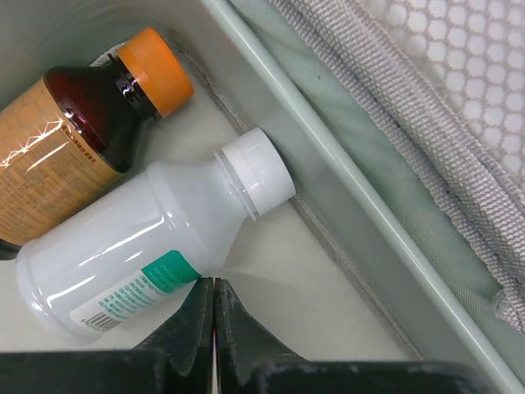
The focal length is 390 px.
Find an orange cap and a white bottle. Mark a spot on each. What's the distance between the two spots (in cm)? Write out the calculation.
Orange cap: at (147, 57), depth ≈ 13.0 cm
White bottle: at (163, 231), depth ≈ 12.3 cm
Gap across the image ≈ 5.9 cm
Depth gap = 13.0 - 12.3 = 0.7 cm
Total distance = √(gap across the image² + depth gap²) = √(5.9² + 0.7²) = 5.9 cm
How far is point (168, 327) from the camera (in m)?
0.095
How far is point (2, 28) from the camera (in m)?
0.115
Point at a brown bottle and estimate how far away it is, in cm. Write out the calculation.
Position in the image: (40, 161)
Opposite edges: (21, 95), (100, 192)
Apparent span = √((100 - 21)² + (192 - 95)²) = 125 px
Actual span ≈ 4.1 cm
Distance from the camera = focal length · actual span / apparent span = 390 · 4.1 / 125 = 12.8 cm
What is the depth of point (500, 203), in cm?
7.4
